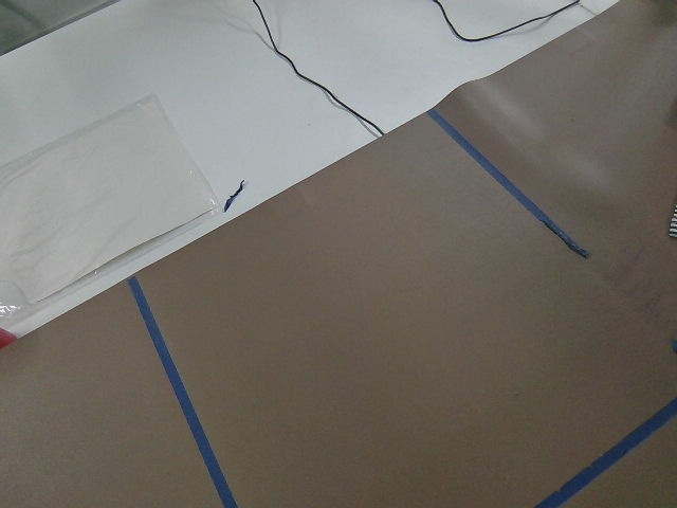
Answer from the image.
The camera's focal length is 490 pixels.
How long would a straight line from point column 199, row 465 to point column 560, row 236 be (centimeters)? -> About 41.2 cm, straight-line.
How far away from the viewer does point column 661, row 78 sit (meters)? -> Close to 0.590 m.
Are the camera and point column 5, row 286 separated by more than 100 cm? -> no
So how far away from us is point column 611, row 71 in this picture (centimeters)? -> I'd estimate 60.5 cm.
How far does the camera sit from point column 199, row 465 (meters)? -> 0.436 m, roughly.
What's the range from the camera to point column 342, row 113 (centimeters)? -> 76.5 cm, roughly.
